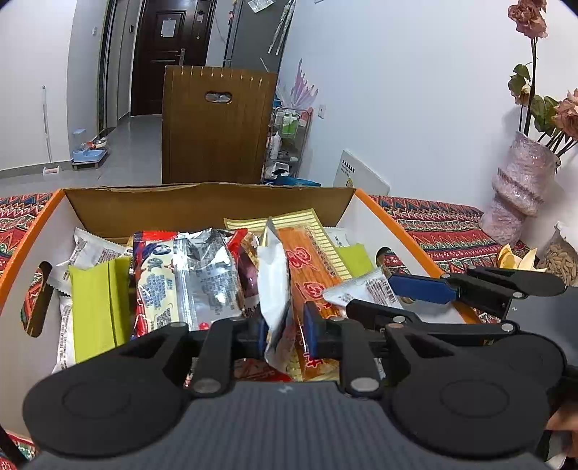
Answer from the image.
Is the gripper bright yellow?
No, the gripper is black.
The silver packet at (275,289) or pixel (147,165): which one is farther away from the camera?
pixel (147,165)
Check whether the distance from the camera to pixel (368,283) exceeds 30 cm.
nope
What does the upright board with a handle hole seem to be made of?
It seems to be made of brown wood.
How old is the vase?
Can't tell from a photo.
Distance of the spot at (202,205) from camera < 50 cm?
yep
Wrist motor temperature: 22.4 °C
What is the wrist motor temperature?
The wrist motor temperature is 22.4 °C.
